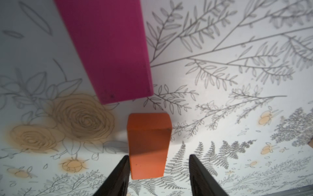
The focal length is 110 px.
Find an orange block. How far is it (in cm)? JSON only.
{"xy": [149, 146], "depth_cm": 8.1}
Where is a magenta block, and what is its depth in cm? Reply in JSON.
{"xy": [108, 50], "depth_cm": 4.7}
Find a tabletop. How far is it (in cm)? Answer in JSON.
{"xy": [237, 119], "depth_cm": 9.7}
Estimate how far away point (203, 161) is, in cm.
12.7
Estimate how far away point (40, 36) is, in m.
0.05
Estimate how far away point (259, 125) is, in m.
0.10
